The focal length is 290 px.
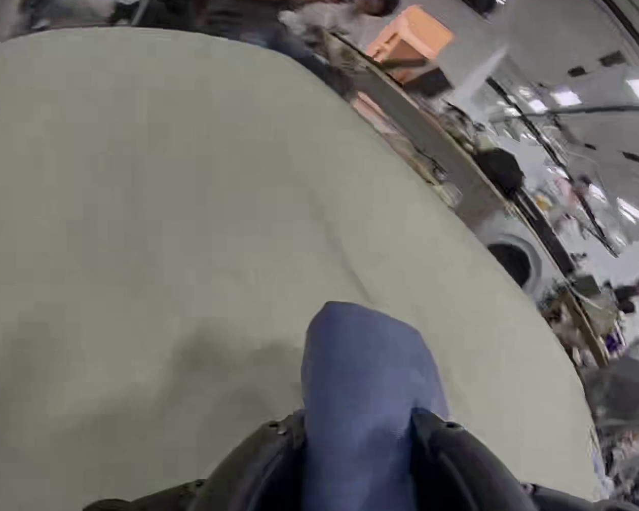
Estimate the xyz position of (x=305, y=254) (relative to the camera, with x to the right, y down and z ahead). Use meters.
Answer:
(-0.013, -0.001, 0.263)

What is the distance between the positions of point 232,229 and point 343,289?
113 millimetres

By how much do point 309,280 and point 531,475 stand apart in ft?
1.474

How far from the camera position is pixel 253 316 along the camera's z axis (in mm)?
191

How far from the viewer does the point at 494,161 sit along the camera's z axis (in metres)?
1.239

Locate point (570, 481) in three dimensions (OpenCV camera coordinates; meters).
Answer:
(0.566, 0.516, 0.338)

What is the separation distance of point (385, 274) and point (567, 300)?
1.558 m

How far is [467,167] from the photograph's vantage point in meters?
1.082

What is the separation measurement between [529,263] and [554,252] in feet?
0.492

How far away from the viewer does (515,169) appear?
1120mm

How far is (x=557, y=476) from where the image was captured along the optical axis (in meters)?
0.312

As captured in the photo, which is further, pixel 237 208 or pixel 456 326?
pixel 456 326

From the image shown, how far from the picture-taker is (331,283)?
25.9cm

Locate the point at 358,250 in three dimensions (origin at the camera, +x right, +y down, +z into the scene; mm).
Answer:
(44, -5, 326)

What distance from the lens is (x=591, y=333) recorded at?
1.116m

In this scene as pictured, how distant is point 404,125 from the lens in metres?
1.182

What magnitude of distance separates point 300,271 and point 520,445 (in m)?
0.420

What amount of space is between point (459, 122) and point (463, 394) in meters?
1.439

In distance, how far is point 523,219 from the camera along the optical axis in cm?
116.3
